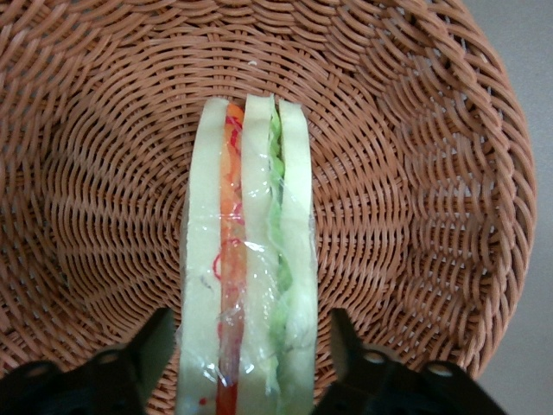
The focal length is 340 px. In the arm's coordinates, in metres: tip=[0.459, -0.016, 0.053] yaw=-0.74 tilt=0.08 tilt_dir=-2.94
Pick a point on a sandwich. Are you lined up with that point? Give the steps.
Sandwich: pixel (246, 251)
Spot straight below the gripper: (261, 283)
Offset right in the picture ≈ 0.002 m
Offset up in the picture ≈ 0.048 m
Picture right, in the arm's axes = (cos(yaw), sin(yaw)) = (cos(-0.74), sin(-0.74)) = (0.738, -0.674)
Picture up, in the arm's axes = (-sin(yaw), cos(yaw)) = (0.674, 0.738)
Move = offset right × picture right + offset up × picture up = 0.002 × (0.738, -0.674) + 0.048 × (0.674, 0.738) = (0.034, 0.034) m
New position = tip + move = (0.459, -0.016) + (0.034, 0.034) = (0.493, 0.018) m
Distance to move = √(0.034² + 0.034²) = 0.048 m
Lined up (within 0.02 m)? 0.048 ≥ 0.02, so no
